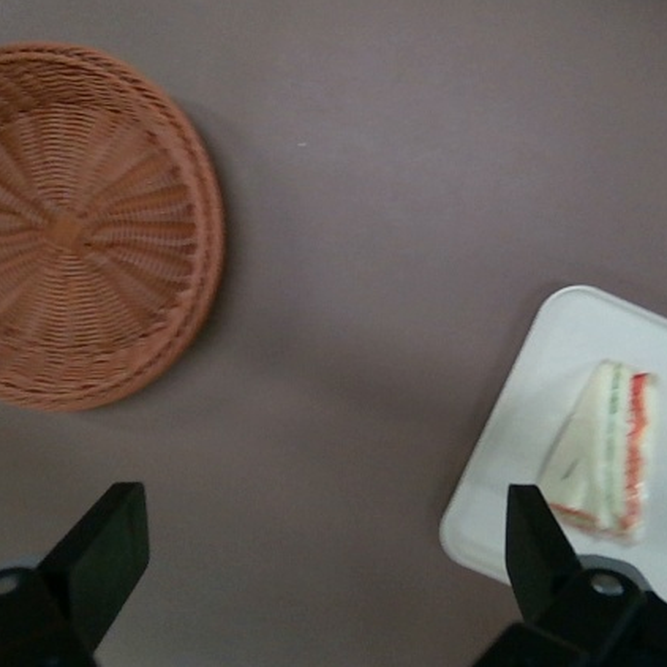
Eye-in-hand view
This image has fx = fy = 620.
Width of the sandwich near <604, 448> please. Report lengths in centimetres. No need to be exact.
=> 8 centimetres
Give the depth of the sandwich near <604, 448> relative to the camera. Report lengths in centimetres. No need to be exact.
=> 52 centimetres
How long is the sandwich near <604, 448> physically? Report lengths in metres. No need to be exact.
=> 0.15 metres
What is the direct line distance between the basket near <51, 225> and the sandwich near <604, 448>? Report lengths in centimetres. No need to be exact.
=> 51 centimetres
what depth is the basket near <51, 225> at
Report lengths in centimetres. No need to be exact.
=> 53 centimetres
